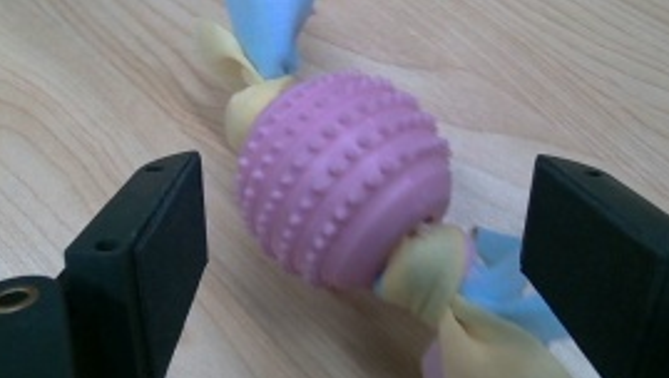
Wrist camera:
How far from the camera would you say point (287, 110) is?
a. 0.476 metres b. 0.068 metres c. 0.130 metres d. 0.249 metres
c

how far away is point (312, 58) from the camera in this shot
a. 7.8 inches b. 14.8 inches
a

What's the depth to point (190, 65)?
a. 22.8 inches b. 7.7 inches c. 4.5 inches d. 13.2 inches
b

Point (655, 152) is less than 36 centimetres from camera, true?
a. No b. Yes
b

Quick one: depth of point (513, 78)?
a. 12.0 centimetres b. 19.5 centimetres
b

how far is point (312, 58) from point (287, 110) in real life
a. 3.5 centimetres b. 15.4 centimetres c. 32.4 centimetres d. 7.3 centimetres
d

